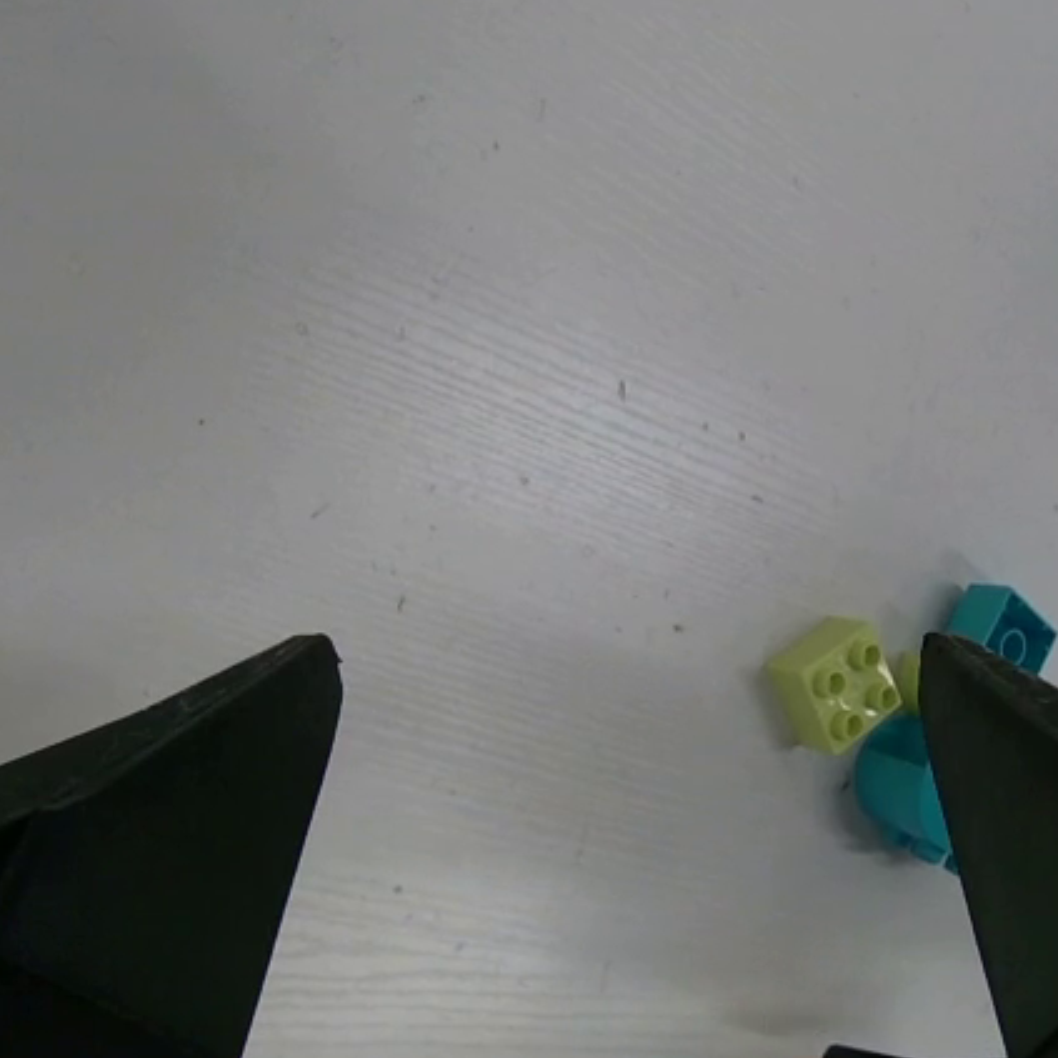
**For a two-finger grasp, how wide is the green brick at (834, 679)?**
I'd put it at 1.3 in.

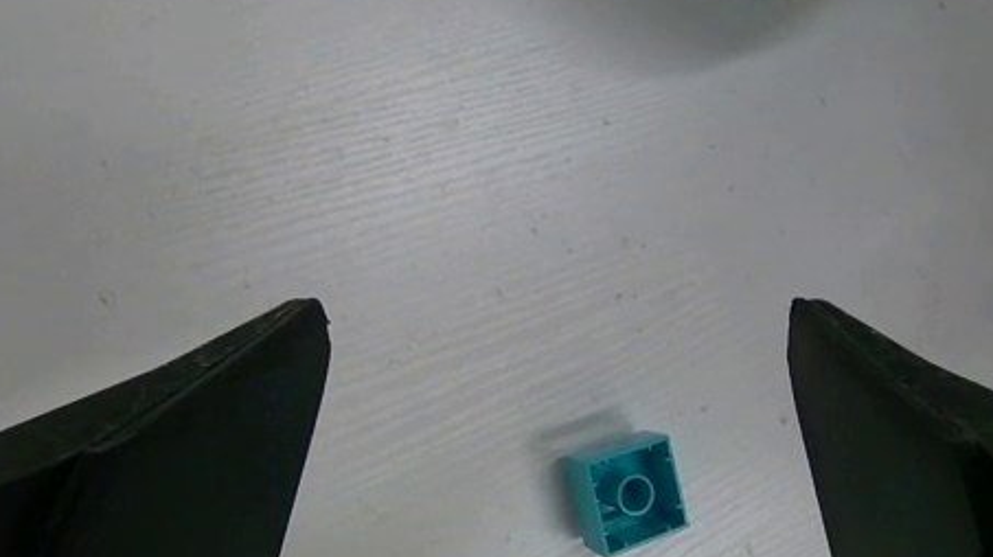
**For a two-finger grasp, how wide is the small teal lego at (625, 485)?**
I'd put it at 1.4 in.

